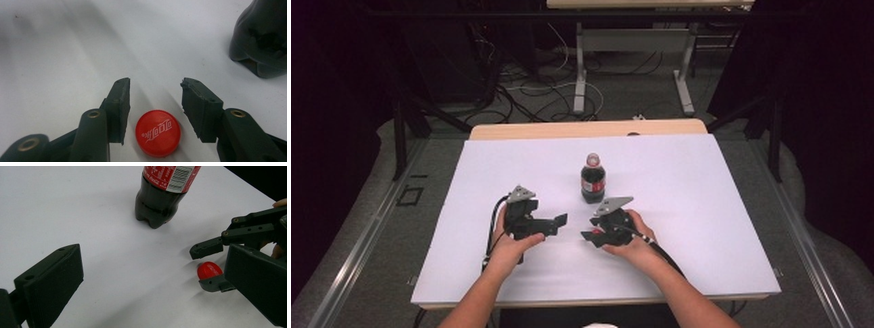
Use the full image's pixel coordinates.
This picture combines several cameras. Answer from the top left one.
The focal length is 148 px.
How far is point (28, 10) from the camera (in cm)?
19.2
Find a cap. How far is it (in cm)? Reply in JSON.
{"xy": [158, 133], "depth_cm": 9.3}
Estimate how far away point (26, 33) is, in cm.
16.8
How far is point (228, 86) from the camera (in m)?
0.12
